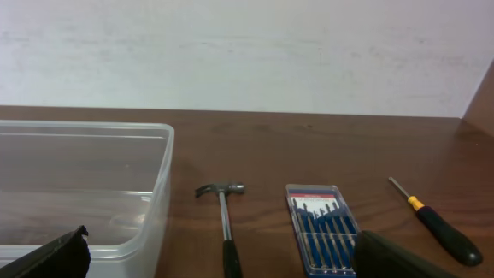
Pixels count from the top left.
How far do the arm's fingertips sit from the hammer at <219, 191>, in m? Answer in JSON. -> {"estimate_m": 0.286}
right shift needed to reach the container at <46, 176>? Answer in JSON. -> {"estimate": false}
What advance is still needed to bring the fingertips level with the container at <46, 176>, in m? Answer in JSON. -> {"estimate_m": 0.239}
